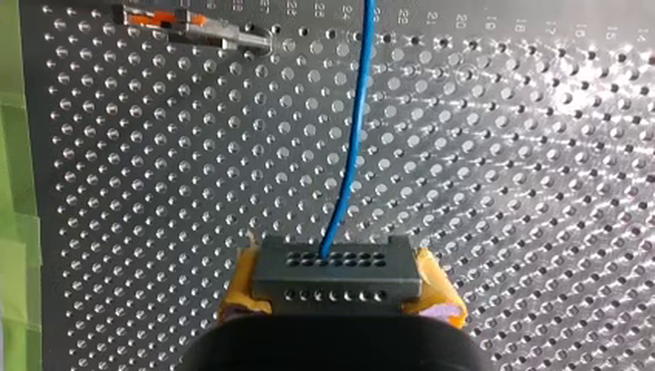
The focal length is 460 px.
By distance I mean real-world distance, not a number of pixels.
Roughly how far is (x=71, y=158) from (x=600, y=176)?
414 millimetres

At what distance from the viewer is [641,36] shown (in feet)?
1.03

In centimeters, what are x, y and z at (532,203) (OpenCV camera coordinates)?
(15.3, 0.4, 35.2)

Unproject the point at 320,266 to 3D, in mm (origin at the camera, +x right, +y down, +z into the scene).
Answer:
(-2, 17, 119)

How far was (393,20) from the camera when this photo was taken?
0.33 m

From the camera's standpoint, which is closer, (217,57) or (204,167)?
(217,57)

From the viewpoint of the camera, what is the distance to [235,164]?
1.222ft

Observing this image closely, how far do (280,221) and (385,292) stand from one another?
27.1 centimetres

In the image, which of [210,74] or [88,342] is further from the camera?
[88,342]

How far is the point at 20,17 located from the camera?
0.36 meters

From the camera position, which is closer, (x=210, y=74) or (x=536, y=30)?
(x=536, y=30)

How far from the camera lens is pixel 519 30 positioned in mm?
321

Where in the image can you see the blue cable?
(352, 146)

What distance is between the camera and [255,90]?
0.35 metres

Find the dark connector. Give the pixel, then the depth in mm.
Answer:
[335, 277], 115 mm

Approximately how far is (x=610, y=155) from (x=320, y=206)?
0.709ft

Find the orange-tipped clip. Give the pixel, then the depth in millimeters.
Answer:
(189, 23), 188 millimeters

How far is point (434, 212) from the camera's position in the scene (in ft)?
1.19

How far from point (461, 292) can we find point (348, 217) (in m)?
0.11

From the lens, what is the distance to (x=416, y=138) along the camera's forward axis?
35.0 cm
